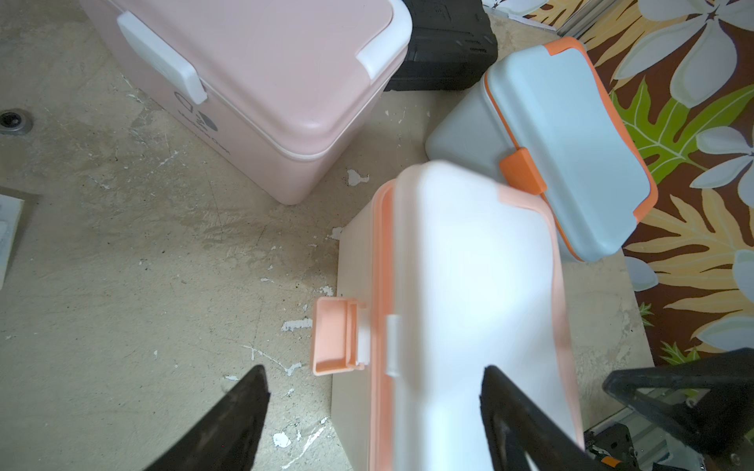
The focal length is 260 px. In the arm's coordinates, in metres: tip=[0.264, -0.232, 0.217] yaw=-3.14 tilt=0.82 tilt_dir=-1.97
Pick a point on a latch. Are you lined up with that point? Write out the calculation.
Latch: at (334, 338)
Going straight down, the gripper lands at: (327, 351)
Gap right in the image ≈ 0.004 m
Gap up in the image ≈ 0.007 m
Image right, in the arm's axes = (cos(yaw), sin(yaw)) = (cos(-3.14), sin(-3.14)) = (-1.000, -0.002)
Image up, in the arm's axes = (-sin(yaw), cos(yaw)) = (0.002, -1.000)
Move = gap right × image right + gap up × image up = 0.004 × (-1.000, -0.002) + 0.007 × (0.002, -1.000) = (-0.004, -0.007) m
New position = tip + move = (0.264, -0.232) + (-0.004, -0.007) = (0.260, -0.239) m
Length of the move = √((-0.004)² + (-0.007)²) = 0.008 m
Lined up (within 0.02 m)? 0.008 < 0.02, so yes
